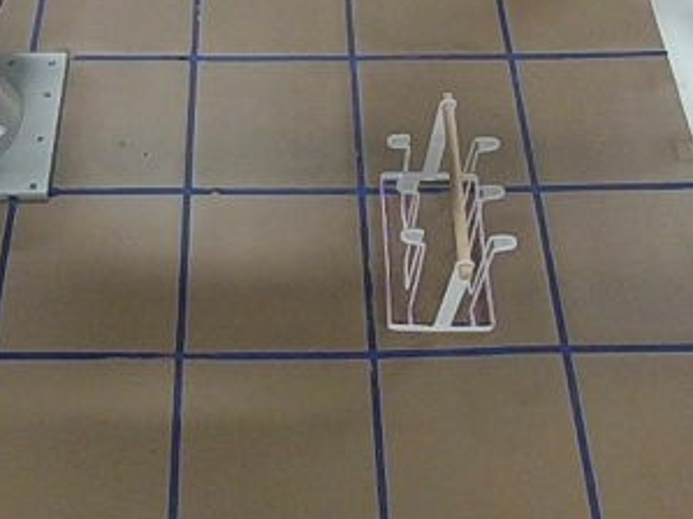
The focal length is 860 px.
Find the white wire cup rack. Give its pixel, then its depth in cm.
(439, 258), 111.2 cm
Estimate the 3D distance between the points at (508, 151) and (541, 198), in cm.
8.4
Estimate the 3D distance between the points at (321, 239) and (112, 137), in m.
0.338
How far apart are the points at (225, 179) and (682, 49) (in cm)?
79.4
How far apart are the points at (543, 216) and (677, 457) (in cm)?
34.2
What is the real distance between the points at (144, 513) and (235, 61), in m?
0.670
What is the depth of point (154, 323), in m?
1.084
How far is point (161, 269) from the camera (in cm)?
111.7
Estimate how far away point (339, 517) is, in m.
0.963
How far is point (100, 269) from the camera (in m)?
1.120
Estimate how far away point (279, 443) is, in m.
1.006
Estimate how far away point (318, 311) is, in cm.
108.8
